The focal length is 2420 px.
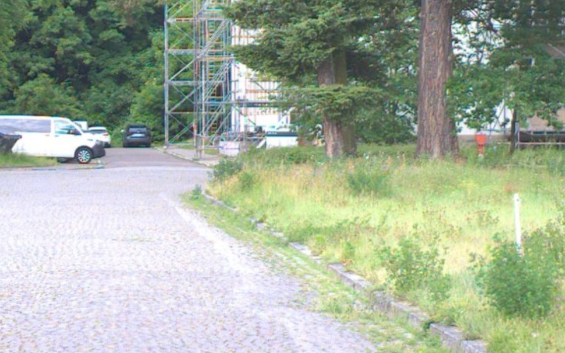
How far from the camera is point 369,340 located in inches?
703

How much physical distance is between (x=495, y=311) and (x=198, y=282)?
21.6 ft

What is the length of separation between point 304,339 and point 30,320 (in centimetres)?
242

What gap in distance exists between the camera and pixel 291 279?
24.9 meters

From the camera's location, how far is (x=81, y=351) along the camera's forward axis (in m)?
16.3

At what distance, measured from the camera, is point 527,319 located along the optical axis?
16791 millimetres

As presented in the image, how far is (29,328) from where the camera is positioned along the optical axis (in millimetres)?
18193

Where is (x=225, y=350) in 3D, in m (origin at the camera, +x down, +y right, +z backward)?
(1.18, -0.39, -16.56)

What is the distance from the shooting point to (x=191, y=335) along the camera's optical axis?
1769 cm

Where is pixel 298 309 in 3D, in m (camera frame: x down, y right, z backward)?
(1.15, 0.14, -21.16)

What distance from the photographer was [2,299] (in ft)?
70.3

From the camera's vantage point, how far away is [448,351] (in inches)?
681

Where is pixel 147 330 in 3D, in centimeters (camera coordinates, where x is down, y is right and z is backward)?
(114, -100, -1801)

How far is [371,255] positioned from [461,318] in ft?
23.5

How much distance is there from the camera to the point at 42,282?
2353 cm

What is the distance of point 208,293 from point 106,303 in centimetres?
183
